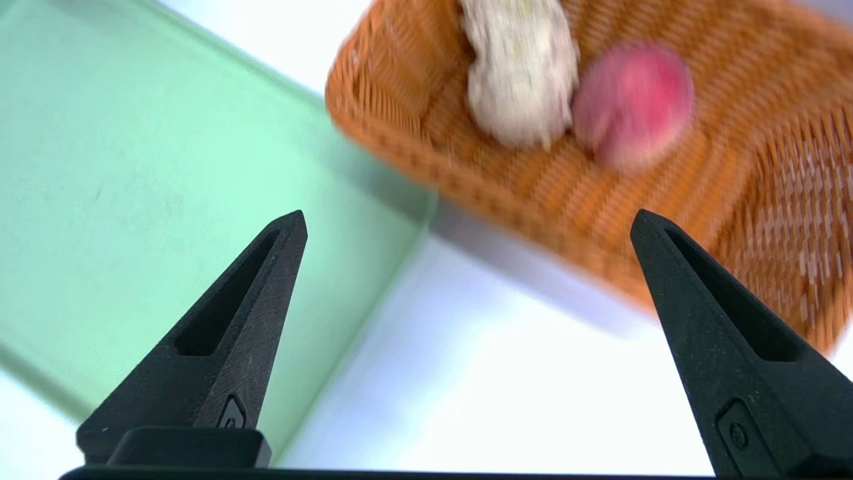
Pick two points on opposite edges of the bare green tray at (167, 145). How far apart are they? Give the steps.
Physical span ≈ 27.3 cm
Edges: (48, 398), (247, 57)
Span in the image = √((247 - 48)² + (398 - 57)²) = 395 px
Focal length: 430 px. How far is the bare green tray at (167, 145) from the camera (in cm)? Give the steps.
Depth = focal length · physical span / span in the image = 430 · 27.3 / 395 = 29.7 cm
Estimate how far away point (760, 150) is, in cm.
29.5
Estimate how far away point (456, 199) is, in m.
0.22
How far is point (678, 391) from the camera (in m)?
0.29
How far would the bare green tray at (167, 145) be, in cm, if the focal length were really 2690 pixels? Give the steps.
Depth = focal length · physical span / span in the image = 2690 · 27.3 / 395 = 185.9 cm
